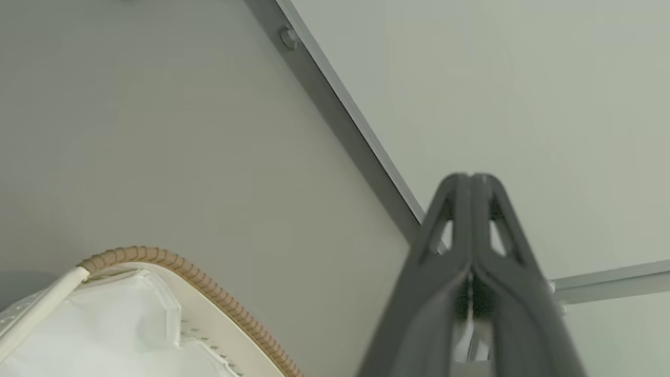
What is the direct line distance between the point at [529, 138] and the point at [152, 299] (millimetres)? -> 526 mm.
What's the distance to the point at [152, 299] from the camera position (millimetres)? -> 445 mm.
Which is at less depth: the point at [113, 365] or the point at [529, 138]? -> The point at [113, 365].
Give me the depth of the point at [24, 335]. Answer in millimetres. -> 316 mm.
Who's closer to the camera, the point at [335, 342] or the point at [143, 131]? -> The point at [143, 131].
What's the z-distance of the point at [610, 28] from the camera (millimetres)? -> 572 mm.
